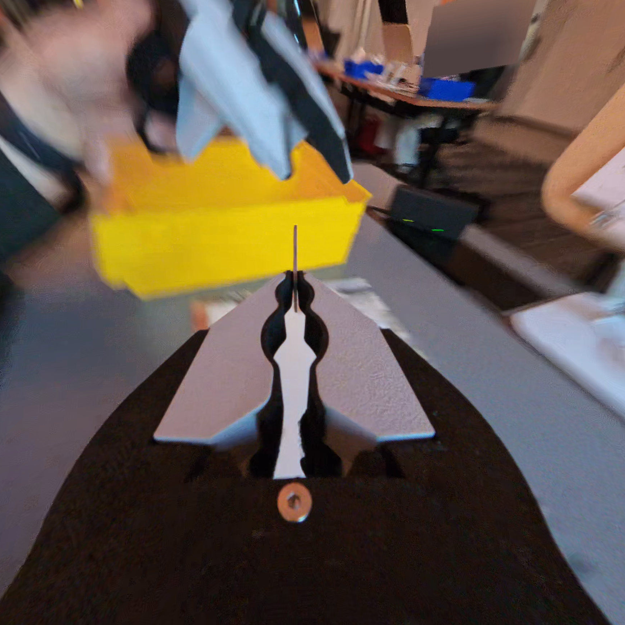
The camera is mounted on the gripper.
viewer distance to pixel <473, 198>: 2.279 meters
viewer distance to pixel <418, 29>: 4.639 meters
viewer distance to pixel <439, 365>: 0.297 meters
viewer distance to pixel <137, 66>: 0.135 meters
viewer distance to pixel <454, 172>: 3.135 meters
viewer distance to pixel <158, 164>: 0.395 meters
